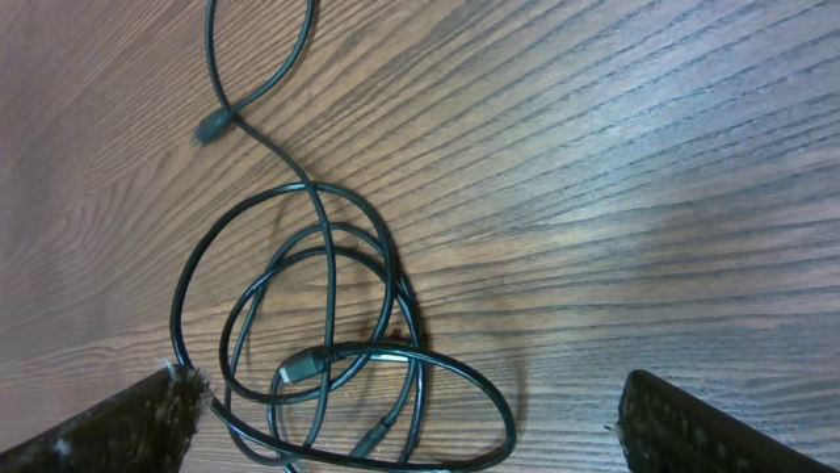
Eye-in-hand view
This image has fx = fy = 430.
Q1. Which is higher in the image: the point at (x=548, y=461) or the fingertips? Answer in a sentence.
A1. The fingertips are higher in the image.

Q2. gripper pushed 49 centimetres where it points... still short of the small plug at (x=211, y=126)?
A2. no

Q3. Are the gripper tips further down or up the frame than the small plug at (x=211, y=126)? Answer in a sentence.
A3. The gripper tips are further down in the frame.

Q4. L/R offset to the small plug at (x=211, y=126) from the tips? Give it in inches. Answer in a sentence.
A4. The lateral offset of the small plug at (x=211, y=126) from the gripper fingertips is 5.2 inches left.

